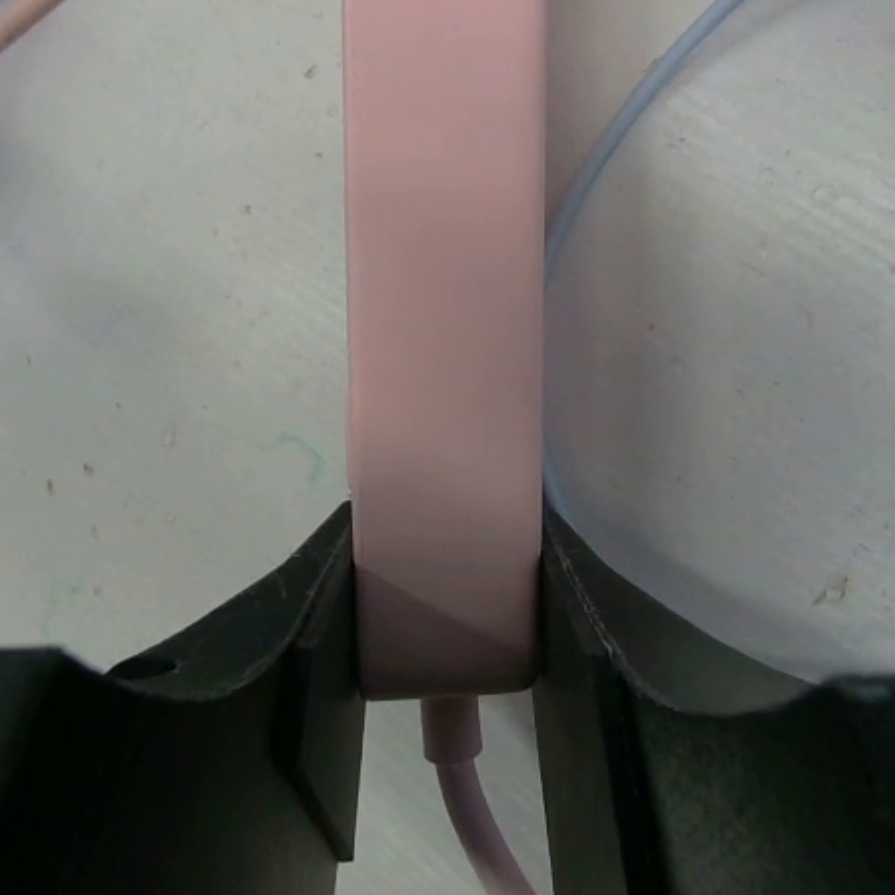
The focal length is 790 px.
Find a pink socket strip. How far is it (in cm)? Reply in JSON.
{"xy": [445, 9], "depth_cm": 10.5}
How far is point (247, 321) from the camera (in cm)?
17.3
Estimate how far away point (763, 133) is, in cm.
12.8
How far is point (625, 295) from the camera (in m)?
0.140
